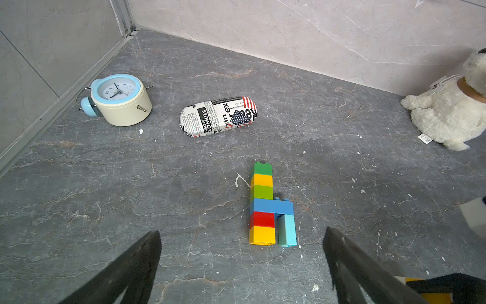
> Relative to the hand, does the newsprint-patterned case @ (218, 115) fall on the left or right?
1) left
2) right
1)
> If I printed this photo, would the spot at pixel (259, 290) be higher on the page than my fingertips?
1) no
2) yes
1)
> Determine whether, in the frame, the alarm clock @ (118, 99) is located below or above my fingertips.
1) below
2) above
2)
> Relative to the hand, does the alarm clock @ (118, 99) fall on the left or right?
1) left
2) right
1)
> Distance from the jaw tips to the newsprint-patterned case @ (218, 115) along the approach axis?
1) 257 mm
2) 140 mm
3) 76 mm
1)
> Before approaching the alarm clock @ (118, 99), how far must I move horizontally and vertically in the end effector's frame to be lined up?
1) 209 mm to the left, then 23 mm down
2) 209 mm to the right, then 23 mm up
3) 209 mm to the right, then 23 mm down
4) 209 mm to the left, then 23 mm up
4)
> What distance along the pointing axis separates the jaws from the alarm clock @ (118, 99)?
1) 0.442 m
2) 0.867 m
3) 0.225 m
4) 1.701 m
3)
